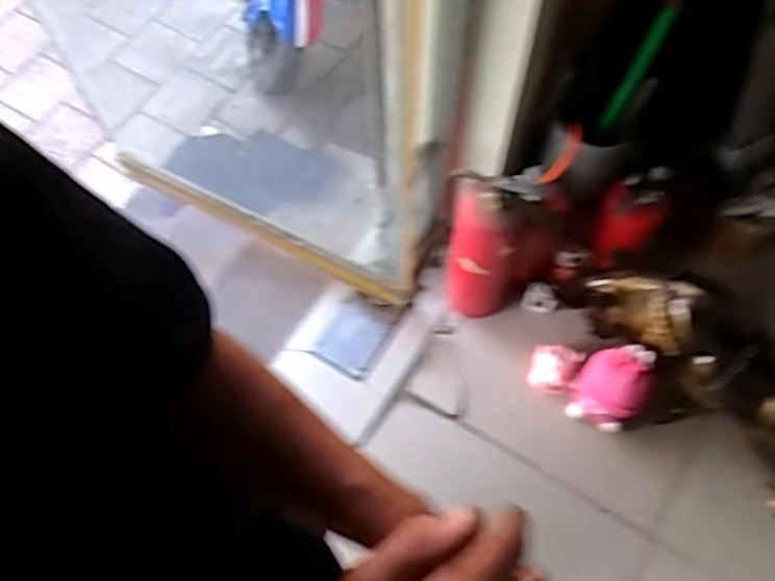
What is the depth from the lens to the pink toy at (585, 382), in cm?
140.1
